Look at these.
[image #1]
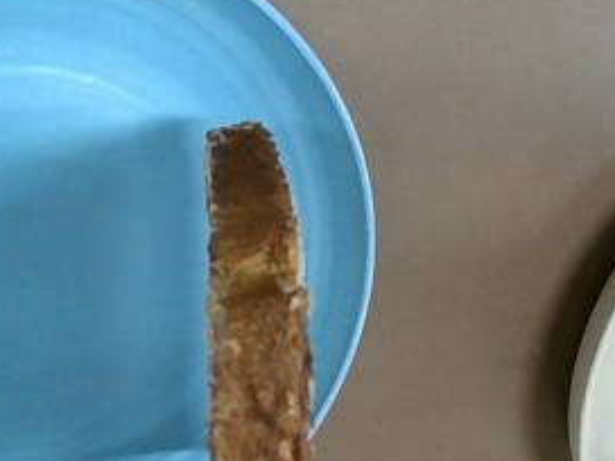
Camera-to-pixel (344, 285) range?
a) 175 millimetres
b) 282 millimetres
b
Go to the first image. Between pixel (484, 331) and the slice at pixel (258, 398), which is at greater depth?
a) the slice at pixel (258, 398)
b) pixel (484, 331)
b
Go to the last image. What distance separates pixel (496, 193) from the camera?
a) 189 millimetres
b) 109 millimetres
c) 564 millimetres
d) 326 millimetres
d
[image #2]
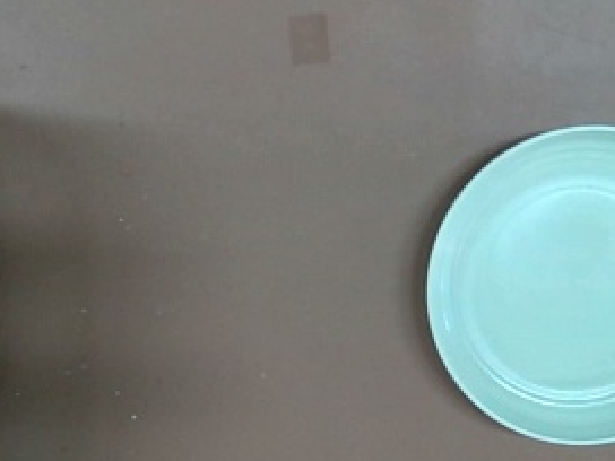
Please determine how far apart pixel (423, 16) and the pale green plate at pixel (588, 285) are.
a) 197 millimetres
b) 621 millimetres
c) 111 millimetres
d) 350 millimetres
a
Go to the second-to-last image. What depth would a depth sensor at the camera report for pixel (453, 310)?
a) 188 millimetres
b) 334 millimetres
b
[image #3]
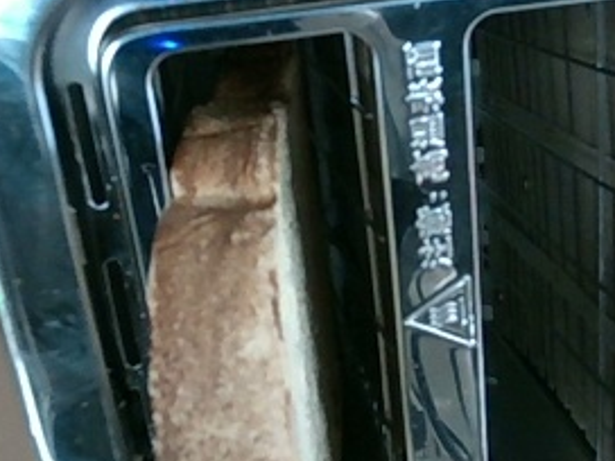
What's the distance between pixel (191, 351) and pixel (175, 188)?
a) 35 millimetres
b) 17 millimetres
a
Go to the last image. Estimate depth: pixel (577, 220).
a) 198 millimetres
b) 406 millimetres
a
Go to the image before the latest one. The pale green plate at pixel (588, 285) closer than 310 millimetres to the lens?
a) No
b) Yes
a
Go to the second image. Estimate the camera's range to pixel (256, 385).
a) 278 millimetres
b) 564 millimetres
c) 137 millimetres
b
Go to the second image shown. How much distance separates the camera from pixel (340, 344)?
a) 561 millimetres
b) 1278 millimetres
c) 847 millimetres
a
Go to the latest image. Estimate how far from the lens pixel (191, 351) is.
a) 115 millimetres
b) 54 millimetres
a
